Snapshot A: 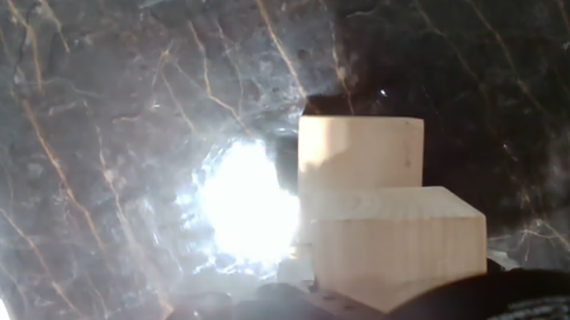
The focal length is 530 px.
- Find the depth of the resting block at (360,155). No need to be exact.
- Depth: 25 cm.
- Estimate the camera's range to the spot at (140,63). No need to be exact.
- 31 cm.
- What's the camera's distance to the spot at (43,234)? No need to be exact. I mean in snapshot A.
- Roughly 32 cm from the viewpoint.
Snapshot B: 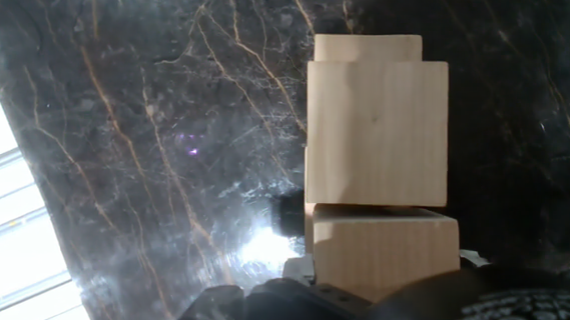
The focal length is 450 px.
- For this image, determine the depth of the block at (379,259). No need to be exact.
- Roughly 15 cm.
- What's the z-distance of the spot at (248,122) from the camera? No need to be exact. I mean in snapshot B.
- About 31 cm from the camera.
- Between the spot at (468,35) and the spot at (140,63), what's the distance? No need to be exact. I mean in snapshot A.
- Best guess: 19 cm.
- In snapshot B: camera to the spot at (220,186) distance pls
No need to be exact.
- 31 cm, roughly.
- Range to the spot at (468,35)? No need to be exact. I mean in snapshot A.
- It's 30 cm away.
